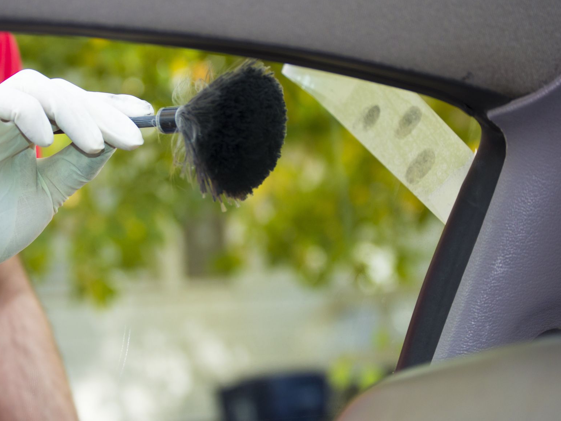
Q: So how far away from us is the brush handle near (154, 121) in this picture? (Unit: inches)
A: 21.8 inches
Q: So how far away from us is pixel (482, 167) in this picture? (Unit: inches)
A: 22.0 inches
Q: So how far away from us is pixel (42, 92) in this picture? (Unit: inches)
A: 21.6 inches
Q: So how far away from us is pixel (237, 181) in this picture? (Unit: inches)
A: 22.3 inches
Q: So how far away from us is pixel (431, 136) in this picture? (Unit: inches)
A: 23.0 inches
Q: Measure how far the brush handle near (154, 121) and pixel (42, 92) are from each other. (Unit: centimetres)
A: 7.1 centimetres
